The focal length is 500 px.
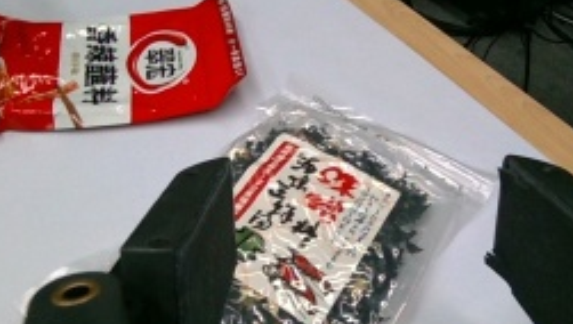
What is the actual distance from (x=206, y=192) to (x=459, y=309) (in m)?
0.279

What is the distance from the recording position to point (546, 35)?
168.9 cm

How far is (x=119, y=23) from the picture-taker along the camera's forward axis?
0.496 m

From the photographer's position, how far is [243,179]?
0.348 meters

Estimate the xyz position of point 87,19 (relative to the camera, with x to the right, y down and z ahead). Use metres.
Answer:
(-0.197, -0.142, 0.508)

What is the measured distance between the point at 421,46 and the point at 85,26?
337mm

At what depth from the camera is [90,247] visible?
0.341 metres

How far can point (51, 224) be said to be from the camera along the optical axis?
1.156 feet

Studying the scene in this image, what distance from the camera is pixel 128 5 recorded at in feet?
1.721

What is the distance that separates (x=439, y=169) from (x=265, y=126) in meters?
0.139

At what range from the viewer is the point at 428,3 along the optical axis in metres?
1.754

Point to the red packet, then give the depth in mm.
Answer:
[110,65], 454 mm

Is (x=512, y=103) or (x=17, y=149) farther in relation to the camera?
(x=512, y=103)

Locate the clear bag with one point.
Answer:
[320, 261]

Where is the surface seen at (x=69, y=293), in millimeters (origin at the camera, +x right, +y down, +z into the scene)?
(-28, 17, 68)

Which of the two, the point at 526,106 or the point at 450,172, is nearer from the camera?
the point at 450,172

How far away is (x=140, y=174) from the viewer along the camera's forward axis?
0.382 metres

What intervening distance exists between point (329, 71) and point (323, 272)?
0.741 feet

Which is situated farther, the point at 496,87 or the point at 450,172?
the point at 496,87
